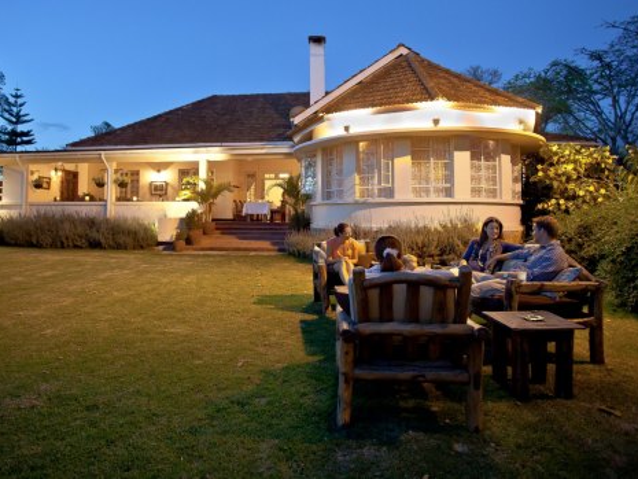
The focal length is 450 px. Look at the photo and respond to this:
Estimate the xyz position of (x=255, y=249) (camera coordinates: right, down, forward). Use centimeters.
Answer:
(-214, 32, 1509)

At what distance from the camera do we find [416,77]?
534 inches

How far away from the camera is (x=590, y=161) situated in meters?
14.0

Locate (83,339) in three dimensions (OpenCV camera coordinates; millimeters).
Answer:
(-2550, 1081, 4731)

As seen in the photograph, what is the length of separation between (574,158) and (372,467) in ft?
46.3

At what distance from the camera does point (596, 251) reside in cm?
834

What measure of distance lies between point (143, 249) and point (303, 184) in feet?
20.4

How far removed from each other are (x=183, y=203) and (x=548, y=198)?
12691 mm

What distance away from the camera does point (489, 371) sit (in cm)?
421

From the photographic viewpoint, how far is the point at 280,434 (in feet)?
9.15

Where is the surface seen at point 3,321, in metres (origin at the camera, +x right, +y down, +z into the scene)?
(-3.91, 1.02, 5.36)

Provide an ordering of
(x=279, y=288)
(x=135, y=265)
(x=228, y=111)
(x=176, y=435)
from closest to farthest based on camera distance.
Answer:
(x=176, y=435)
(x=279, y=288)
(x=135, y=265)
(x=228, y=111)

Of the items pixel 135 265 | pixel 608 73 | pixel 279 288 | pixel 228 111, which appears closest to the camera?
pixel 279 288

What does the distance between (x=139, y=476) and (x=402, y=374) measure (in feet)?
5.29

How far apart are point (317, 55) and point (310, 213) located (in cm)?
652

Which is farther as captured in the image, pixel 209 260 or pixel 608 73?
pixel 608 73

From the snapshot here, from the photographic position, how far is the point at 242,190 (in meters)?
21.6

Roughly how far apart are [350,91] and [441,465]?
13.0 m

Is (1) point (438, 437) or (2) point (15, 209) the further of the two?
(2) point (15, 209)

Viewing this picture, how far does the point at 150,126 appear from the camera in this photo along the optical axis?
20.6 meters

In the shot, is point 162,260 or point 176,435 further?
point 162,260

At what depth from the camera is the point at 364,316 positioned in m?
2.98

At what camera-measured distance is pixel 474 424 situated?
2913mm
